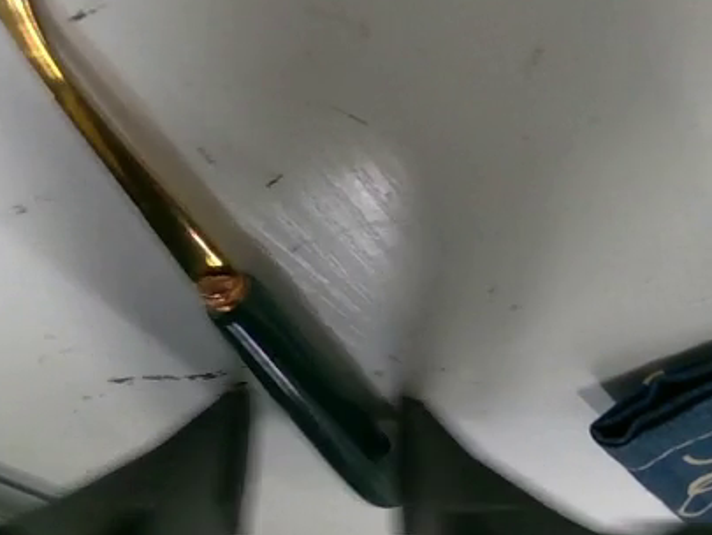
measured depth of pixel (515, 287): 4.6 inches.
farther from camera (pixel (654, 271) vs pixel (243, 136)): Pixel (654, 271).
farther from lens, pixel (282, 210) or pixel (301, 326): Pixel (301, 326).
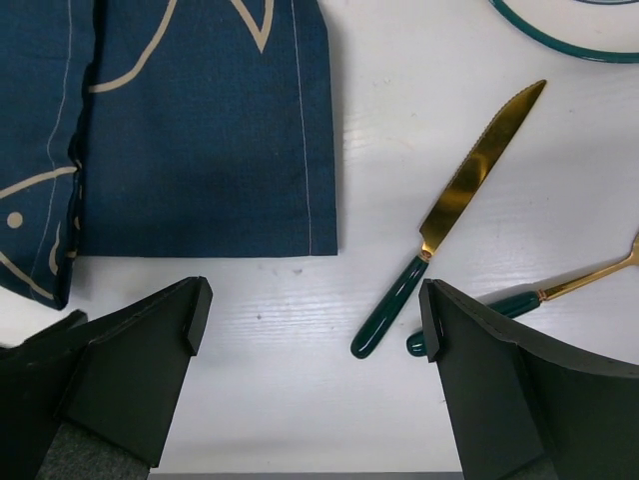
measured depth of pixel (407, 89): 8.7 inches.
farther from camera (pixel (366, 351) vs pixel (43, 322)): Pixel (43, 322).
farther from lens, pixel (257, 312) or pixel (505, 164): Pixel (257, 312).
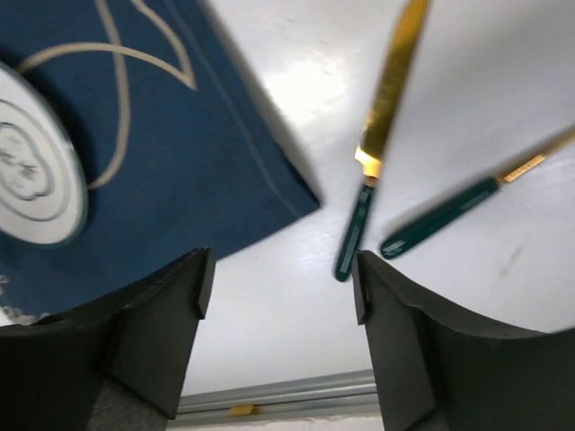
measured depth of pixel (135, 149): 10.7 inches.
farther from lens, pixel (289, 254) or pixel (167, 40): Pixel (289, 254).
